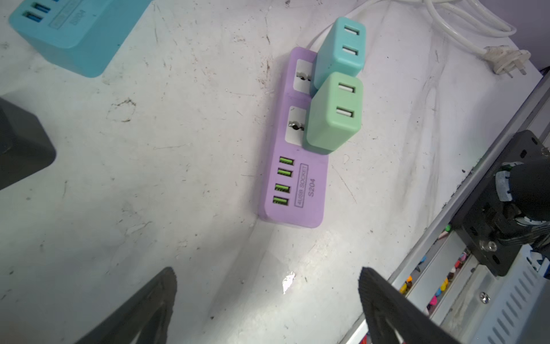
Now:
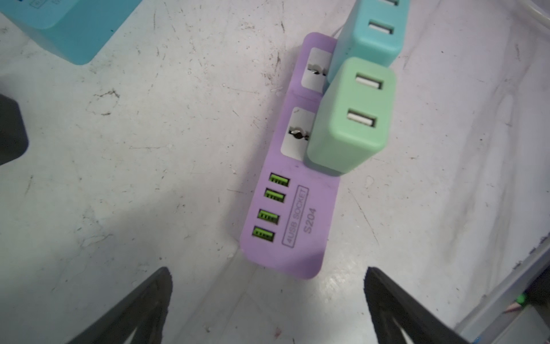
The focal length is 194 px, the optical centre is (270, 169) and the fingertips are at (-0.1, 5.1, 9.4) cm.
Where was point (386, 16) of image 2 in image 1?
[352, 42]
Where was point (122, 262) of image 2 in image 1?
[164, 242]
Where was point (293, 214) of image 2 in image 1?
[299, 184]
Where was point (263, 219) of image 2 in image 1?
[279, 190]
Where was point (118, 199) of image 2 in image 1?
[151, 192]
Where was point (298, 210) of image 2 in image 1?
[303, 181]
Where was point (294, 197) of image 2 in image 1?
[298, 172]
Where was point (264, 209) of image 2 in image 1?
[278, 183]
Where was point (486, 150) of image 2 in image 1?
[421, 129]
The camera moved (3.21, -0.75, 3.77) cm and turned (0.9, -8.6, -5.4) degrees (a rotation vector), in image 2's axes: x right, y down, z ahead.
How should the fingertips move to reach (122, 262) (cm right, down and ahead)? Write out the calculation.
Match in image 1: (164, 242)
Lens distortion: small
Corrected for the turn = (164, 242) rotated by (-0.9, 8.6, 5.4) degrees = (193, 232)
Disparity in x = 193 − 122 = 71 px
Pixels from centre = 193 − 270 = -77 px
Depth = (focal length × move right − pixels from centre × move ahead) ÷ disparity = (194 × 3.21 − (-77) × 3.77) ÷ 71 = (622.74 − (-290.29)) ÷ 71 = 913.03 ÷ 71 = 12.9 cm
Right of the camera ≈ -9.9 cm
Down from the camera ≈ 5.8 cm
From the fingertips = (right, down, depth) − fingertips = (-9.9, 5.8, 12.9) − (-0.1, 5.1, 9.4) = (-9.8, 0.7, 3.5) cm
Would the fingertips close on that exact spot? no
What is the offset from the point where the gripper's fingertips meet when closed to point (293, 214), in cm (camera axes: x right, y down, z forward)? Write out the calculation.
Match in image 1: (299, 184)
Lens distortion: small
Corrected for the turn = (299, 184) rotated by (-0.9, 8.6, 5.4) degrees = (328, 192)
Disparity in x = 328 − 293 = 35 px
Pixels from centre = 328 − 270 = 58 px
Depth = (focal length × move right − pixels from centre × move ahead) ÷ disparity = (194 × 3.21 − 58 × 3.77) ÷ 35 = (622.74 − 218.66) ÷ 35 = 404.08 ÷ 35 = 11.5 cm
Right of the camera ≈ 1.3 cm
Down from the camera ≈ 2.5 cm
From the fingertips = (right, down, depth) − fingertips = (1.3, 2.5, 11.5) − (-0.1, 5.1, 9.4) = (1.4, -2.6, 2.1) cm
Would the fingertips close on that exact spot? no
